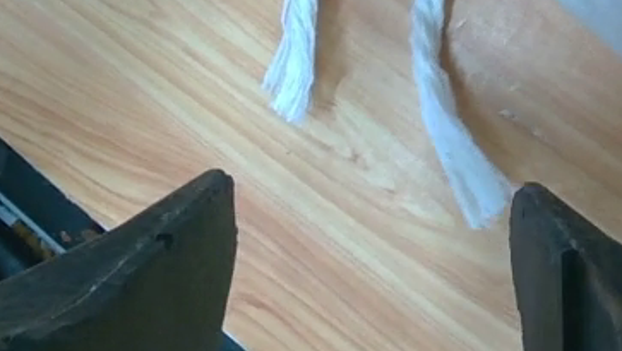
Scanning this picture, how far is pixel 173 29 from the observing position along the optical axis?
24.8 centimetres

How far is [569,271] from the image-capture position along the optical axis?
3.75 inches

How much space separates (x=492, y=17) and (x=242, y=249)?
11.3cm

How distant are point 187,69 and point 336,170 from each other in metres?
0.062

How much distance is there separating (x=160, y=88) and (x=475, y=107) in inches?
4.36

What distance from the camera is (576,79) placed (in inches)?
7.36

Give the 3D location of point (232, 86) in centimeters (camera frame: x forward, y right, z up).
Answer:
(24.1, -2.5, 2.9)

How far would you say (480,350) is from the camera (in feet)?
0.708

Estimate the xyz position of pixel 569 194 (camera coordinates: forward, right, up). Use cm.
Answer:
(19.4, 7.0, -0.5)

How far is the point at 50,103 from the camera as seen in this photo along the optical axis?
28.1 cm

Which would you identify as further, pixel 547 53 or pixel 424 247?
pixel 424 247

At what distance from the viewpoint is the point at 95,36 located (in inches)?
10.43

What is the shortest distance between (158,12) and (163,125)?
38 mm

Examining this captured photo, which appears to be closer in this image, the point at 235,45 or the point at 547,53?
the point at 547,53

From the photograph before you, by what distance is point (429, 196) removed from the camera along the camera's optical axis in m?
0.215

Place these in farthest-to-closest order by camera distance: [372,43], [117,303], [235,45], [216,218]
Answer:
[235,45] → [372,43] → [216,218] → [117,303]

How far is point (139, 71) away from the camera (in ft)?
0.847

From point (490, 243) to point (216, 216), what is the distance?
9.5 cm

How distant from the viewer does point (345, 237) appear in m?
0.231

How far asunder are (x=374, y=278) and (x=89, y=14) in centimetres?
13.6

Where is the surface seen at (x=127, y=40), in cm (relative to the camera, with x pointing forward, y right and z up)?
(25.8, -6.2, 4.7)

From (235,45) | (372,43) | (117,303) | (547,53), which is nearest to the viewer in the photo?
(117,303)

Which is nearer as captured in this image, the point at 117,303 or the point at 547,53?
the point at 117,303
